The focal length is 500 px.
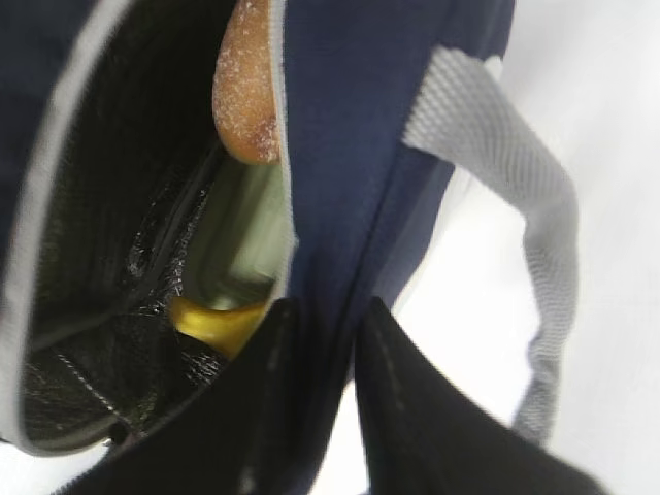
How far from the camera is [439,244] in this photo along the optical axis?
31.7cm

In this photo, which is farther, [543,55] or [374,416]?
[543,55]

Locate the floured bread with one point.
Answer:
[248,93]

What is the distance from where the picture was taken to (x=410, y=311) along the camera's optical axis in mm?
321

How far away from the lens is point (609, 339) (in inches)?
12.04

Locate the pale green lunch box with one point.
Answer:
(241, 249)

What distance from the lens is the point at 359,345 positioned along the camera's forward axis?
107 millimetres

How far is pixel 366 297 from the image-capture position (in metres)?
0.112

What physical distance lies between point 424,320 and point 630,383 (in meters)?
0.126

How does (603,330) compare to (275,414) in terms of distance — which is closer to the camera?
(275,414)

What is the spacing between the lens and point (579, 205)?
0.307m

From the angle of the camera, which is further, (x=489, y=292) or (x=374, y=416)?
(x=489, y=292)

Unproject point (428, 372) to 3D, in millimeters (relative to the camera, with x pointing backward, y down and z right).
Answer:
(-86, 24, 16)

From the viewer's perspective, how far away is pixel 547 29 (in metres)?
0.308

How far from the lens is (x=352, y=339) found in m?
0.112

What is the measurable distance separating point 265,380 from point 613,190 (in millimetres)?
289

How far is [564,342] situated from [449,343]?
0.068 meters

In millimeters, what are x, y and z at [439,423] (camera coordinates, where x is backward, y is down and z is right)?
(-71, 27, 15)

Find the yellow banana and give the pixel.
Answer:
(211, 319)
